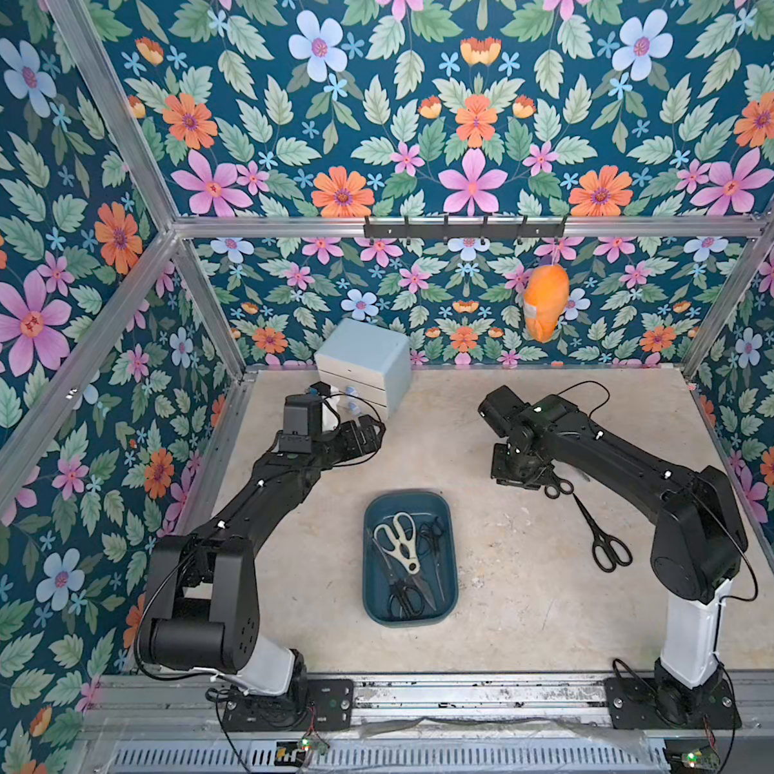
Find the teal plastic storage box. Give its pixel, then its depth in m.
(377, 506), 0.910 m
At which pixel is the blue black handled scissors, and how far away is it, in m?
(399, 602), 0.846 m
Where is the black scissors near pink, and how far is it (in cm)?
(434, 529), 93.4 cm
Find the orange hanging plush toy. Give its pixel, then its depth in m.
(546, 302), 0.988 m
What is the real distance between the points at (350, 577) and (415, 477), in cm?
24.6
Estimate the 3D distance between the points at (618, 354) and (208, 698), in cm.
114.4
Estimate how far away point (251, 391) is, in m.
1.196
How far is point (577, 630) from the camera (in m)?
0.830
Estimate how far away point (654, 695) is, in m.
0.743
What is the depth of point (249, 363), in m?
1.266
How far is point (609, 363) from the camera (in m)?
1.267
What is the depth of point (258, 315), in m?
1.141
